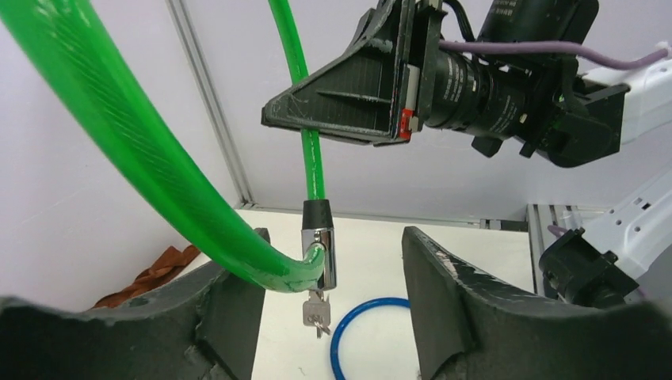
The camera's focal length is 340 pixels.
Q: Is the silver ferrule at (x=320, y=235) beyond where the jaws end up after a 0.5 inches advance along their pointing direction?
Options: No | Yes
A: Yes
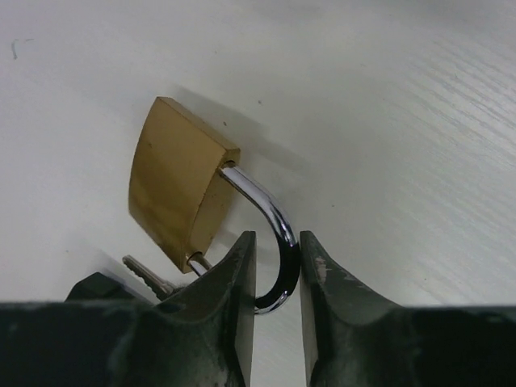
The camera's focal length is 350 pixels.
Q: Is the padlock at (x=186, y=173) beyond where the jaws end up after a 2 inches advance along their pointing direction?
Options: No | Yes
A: No
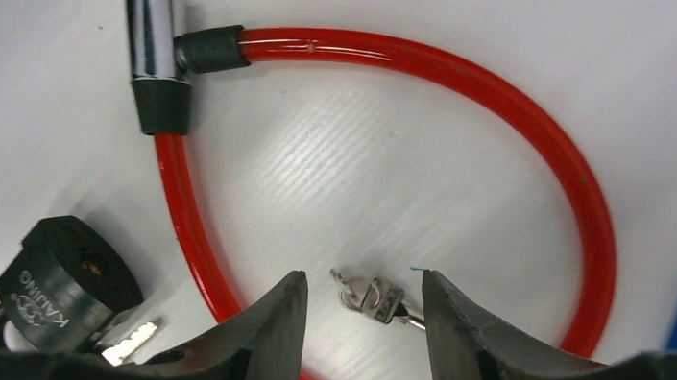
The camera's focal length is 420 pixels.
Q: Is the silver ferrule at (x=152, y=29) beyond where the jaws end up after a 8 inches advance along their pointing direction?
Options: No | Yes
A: No
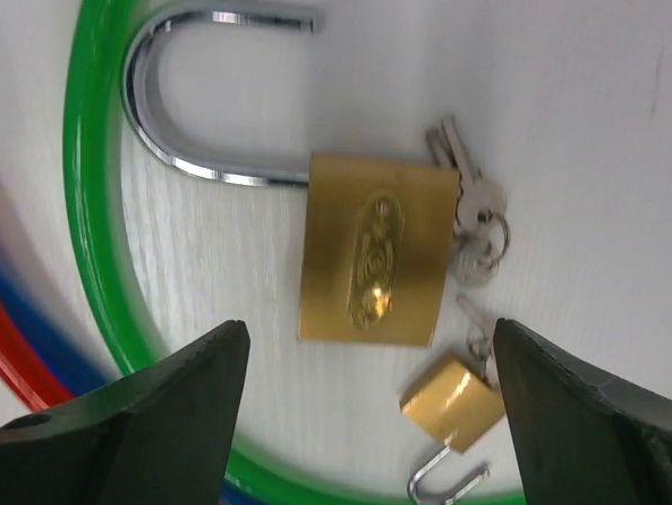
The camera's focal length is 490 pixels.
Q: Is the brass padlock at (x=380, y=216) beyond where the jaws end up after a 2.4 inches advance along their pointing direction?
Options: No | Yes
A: No
